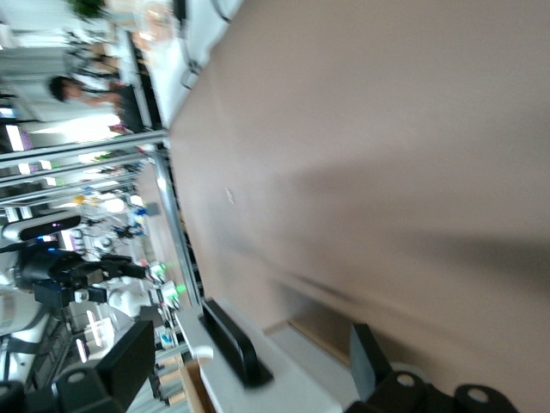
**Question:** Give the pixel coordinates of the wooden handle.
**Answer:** not in frame

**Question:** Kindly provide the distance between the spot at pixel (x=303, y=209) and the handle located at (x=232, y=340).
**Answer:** approx. 191 mm

